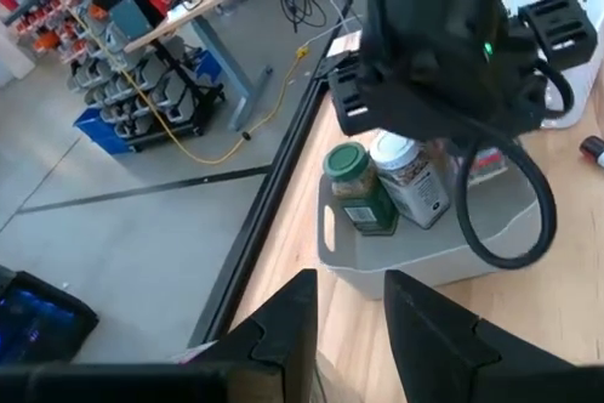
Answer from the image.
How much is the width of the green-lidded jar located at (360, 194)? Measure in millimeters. 44 mm
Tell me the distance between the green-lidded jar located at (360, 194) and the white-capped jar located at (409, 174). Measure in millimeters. 51 mm
